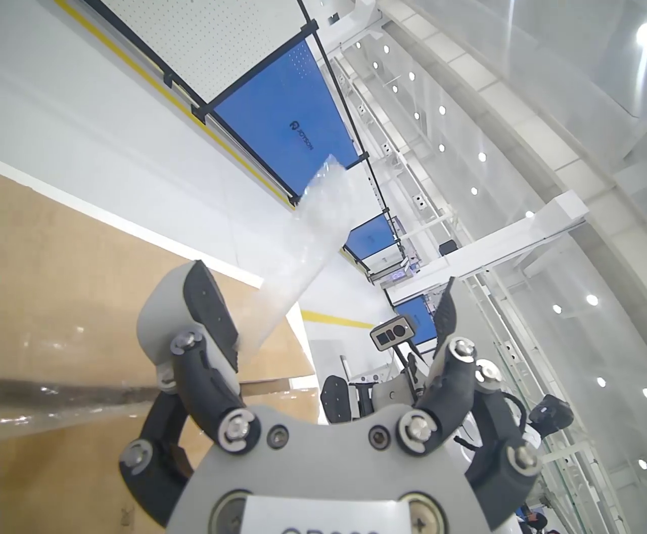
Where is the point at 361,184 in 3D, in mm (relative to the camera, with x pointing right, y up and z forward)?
(463, 1182, 3444)

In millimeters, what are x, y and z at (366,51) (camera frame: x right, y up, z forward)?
(1104, 6497, 6942)

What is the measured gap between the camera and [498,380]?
7.6 centimetres

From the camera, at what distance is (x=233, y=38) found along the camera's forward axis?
1.622 meters

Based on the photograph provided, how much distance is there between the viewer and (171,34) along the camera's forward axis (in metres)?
1.481

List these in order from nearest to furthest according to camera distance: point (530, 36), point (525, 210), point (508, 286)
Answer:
point (530, 36)
point (525, 210)
point (508, 286)

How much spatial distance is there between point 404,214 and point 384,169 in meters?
1.430

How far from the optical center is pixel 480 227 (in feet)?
20.348

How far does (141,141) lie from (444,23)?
702.2 centimetres

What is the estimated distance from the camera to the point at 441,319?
0.107m

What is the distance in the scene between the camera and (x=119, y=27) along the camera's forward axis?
1.342m

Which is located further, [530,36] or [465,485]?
[530,36]

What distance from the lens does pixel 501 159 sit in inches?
205.70

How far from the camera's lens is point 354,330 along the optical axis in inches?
127.84

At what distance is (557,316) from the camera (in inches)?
224.41

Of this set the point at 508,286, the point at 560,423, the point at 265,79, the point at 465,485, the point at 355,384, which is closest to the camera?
the point at 465,485

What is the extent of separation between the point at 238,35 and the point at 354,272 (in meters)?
3.910

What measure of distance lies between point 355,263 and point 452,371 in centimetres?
540.9

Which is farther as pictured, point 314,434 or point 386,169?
point 386,169

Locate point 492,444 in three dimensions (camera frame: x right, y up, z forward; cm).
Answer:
(4.8, -5.3, 6.8)

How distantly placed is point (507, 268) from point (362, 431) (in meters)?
8.214

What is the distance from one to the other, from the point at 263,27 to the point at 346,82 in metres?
6.487

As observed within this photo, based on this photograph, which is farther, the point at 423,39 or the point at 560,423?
the point at 423,39
